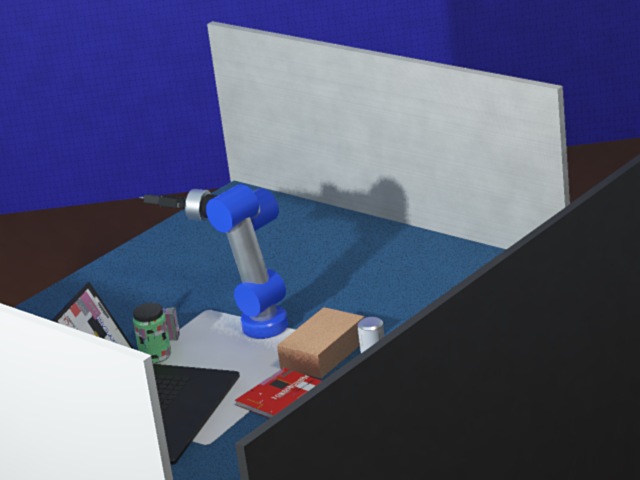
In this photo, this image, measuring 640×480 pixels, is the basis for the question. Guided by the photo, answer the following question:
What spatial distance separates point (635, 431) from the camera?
428.7 cm

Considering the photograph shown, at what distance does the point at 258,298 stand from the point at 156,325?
23.1cm

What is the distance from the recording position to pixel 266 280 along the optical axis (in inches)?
163.97

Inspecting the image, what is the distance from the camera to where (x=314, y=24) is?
636.1 cm

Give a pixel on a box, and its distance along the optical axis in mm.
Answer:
[320, 343], 4019 mm

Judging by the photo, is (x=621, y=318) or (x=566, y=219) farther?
(x=621, y=318)

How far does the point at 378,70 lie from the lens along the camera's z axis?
447.5 cm

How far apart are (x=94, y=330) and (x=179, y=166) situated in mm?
2575

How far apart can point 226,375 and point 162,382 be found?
13.8cm

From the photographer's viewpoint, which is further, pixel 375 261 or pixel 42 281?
pixel 42 281

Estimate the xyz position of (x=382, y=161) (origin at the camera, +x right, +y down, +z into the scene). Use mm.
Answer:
(152, -191, 4593)

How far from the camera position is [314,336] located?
13.287 ft

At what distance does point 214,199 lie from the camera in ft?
13.44

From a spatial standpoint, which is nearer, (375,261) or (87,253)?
(375,261)

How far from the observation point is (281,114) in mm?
4758

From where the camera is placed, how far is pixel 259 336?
4.18m

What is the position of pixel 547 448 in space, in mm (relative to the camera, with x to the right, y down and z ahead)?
(482, 442, 3998)

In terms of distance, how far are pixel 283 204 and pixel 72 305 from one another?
0.94 meters
